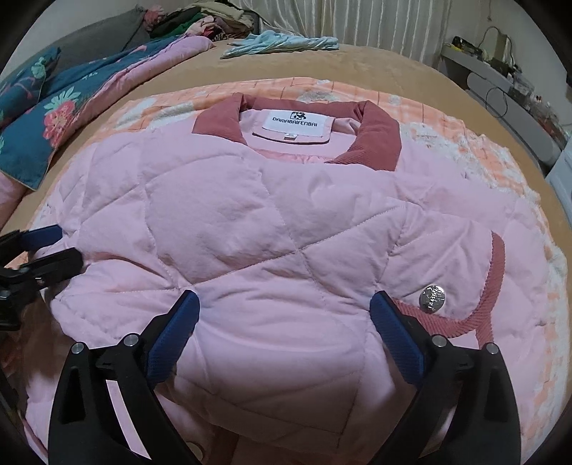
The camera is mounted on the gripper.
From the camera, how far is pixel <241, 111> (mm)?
246

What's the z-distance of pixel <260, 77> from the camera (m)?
0.407

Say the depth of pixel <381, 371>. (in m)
0.075

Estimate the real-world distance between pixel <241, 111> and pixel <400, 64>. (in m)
0.890

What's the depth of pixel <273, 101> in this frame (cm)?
26.1

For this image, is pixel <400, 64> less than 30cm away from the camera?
No

